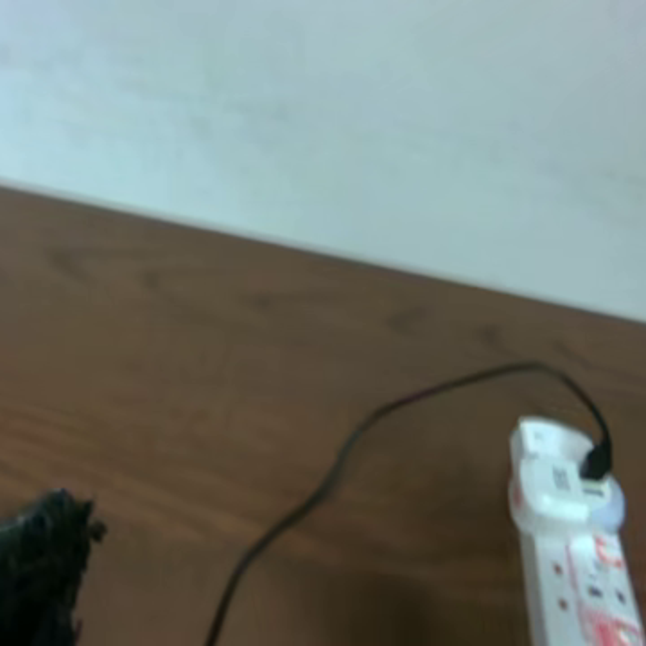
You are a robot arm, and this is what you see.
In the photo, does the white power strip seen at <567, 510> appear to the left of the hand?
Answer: Nope
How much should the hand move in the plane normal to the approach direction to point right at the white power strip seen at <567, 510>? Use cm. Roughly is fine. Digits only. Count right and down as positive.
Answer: 13, 19
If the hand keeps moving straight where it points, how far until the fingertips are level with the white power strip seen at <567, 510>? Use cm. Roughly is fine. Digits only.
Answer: 21
